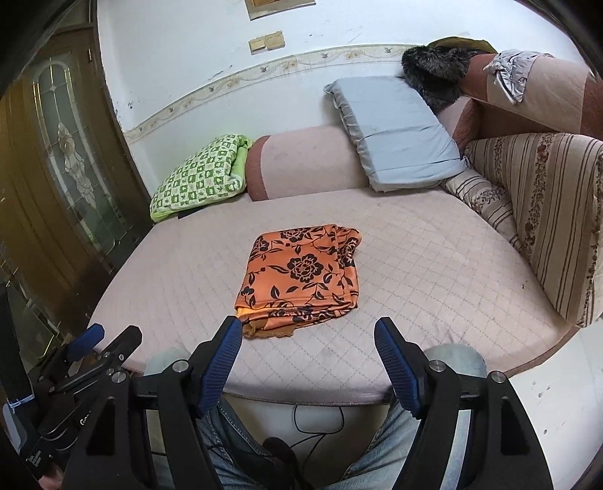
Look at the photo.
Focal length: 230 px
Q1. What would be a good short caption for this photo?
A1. Folded floral cloth on a quilted bed

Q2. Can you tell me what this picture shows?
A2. A folded orange cloth with a black floral pattern lies on a pale pink quilted surface with cushions around it, while black and blue gripper fingers and someone's jean-clad legs are visible in the foreground.

Q3. How far away from the viewer does the pink quilted mattress near (433, 271) sit (inches)?
A3. Approximately 17.0 in.

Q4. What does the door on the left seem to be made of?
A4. Dark wood with decorative glass

